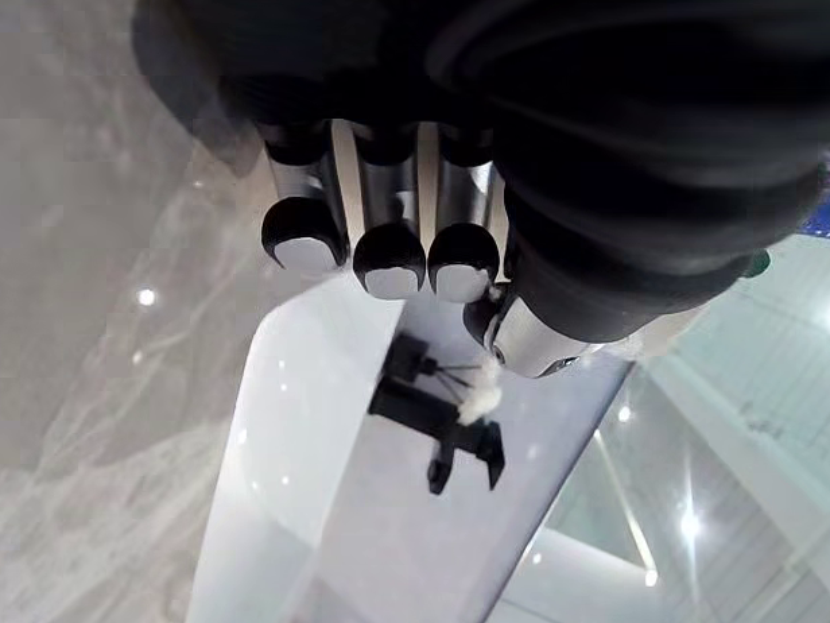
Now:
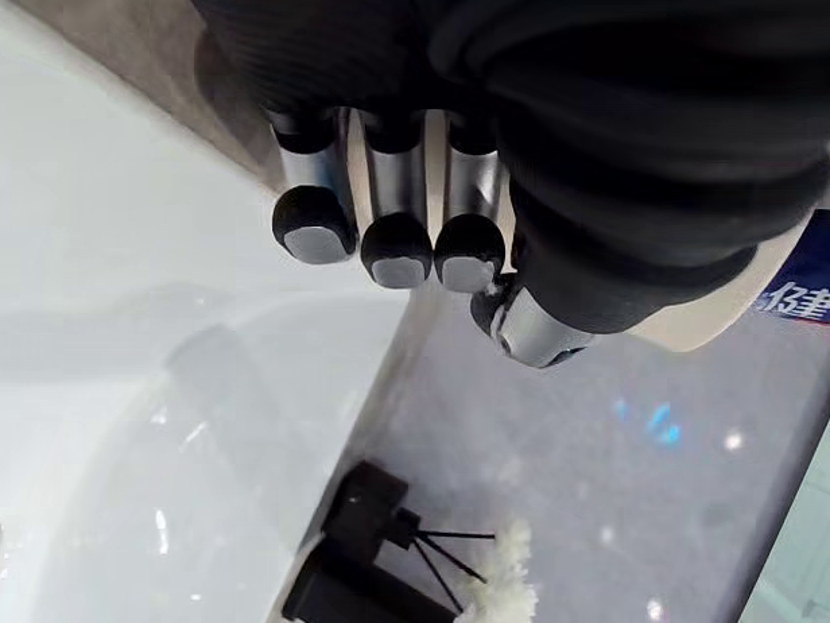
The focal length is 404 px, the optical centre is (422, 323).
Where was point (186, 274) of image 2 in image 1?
hidden
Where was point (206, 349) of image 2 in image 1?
[316, 294]
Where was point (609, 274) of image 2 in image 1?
on the gripper
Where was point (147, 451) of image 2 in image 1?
[294, 346]
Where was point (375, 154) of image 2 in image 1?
on the gripper
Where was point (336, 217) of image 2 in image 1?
on the gripper
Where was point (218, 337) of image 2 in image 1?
[321, 288]
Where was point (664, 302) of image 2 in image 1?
on the gripper
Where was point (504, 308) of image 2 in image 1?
on the gripper
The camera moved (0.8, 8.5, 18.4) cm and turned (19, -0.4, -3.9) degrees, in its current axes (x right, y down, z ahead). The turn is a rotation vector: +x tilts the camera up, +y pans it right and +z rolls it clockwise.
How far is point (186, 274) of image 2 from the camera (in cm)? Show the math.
In image 1: hidden, so can't triangulate
Depth ~ 18.5 cm
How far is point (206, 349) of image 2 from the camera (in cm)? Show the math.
In image 1: (316, 294)
Lens distortion: small
Without the rotation = (316, 294) rotated by (-19, 0.4, 3.9) degrees = (314, 423)
Shift in x = 314 - 206 = 108 px
Pixels from centre = 314 - 422 = -108 px
Depth = (focal length * move right - pixels from centre * move ahead) / shift = (404 * 0.8 - (-108) * 18.4) / 108 = (323.2 - (-1987.2)) / 108 = 2310.4 / 108 = 21.4 cm
